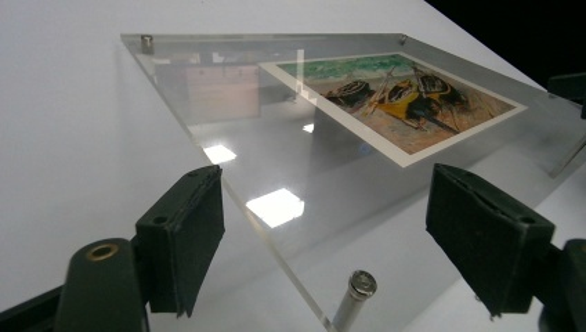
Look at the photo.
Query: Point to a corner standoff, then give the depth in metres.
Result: (x=355, y=293), 0.07 meters
